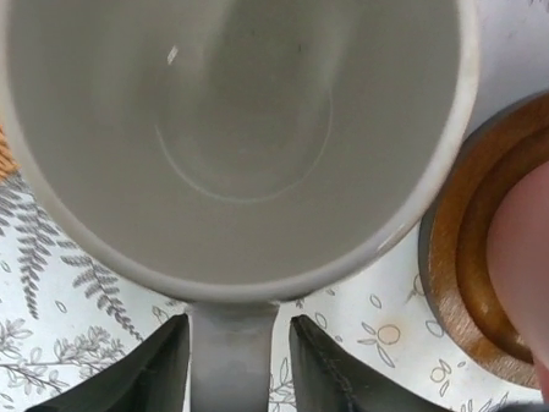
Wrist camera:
Q1. Hey, is the hand aimed at the cream mug at (235, 133) to within about 0.024 meters?
A1. No.

Q2. Is the brown coaster at (548, 124) less than 0.3 meters from the gripper's fingertips?
A2. Yes.

Q3. Find the depth of the cream mug at (235, 133).
A3. 0.141 meters or so.

